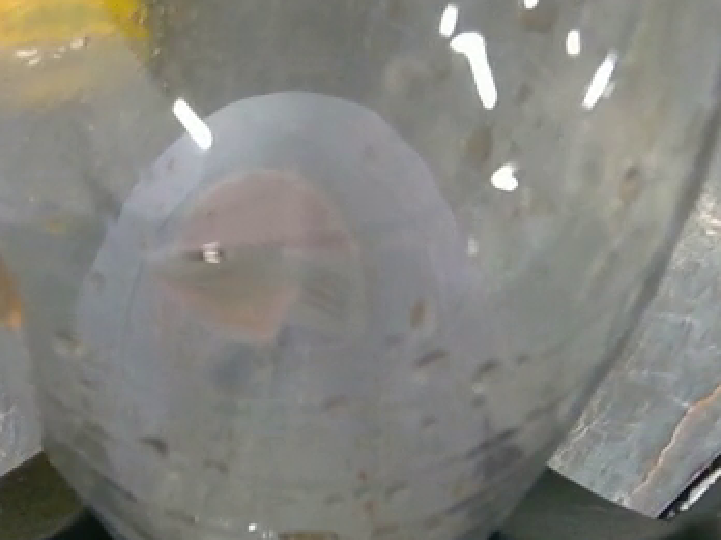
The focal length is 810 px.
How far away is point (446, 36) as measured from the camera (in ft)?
0.881

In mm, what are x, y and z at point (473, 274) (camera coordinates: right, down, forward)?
(38, 1, 280)

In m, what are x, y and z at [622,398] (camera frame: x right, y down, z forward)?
(0.094, 0.046, 0.302)

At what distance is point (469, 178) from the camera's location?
0.274 meters

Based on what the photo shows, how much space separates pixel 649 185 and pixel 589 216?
0.079 feet

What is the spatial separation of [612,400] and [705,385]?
33 mm

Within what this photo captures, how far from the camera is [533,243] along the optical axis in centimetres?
28.1

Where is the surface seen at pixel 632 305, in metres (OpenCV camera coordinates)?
(0.096, 0.012, 0.296)

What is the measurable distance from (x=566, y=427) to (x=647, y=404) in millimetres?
30

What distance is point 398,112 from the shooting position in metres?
0.271

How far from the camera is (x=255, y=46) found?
0.269 metres

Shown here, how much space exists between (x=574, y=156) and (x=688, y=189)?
1.76 inches

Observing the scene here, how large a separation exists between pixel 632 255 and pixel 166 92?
171mm

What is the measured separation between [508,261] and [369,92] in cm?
7.4

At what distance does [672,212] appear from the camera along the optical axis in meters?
0.291

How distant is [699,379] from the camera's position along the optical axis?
11.84 inches

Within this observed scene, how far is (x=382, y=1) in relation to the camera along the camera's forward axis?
267mm

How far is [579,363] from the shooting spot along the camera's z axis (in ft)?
0.968
